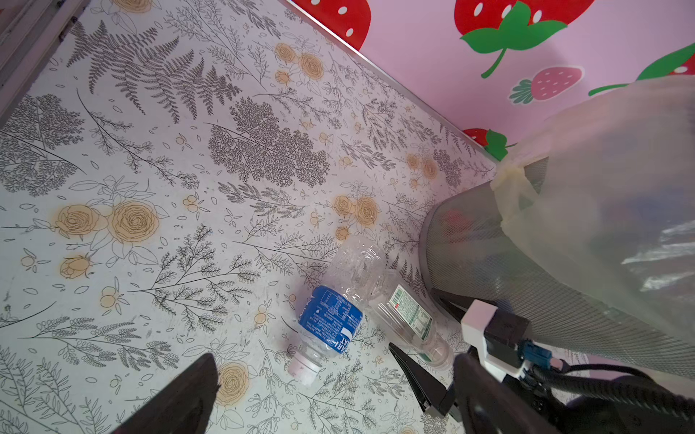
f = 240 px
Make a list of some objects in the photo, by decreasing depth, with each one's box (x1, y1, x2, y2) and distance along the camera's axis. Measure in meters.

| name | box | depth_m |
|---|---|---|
| mesh trash bin | [419, 159, 695, 378] | 0.330 |
| clear plastic bottle | [367, 269, 453, 370] | 0.300 |
| clear plastic bottle | [288, 236, 386, 385] | 0.254 |

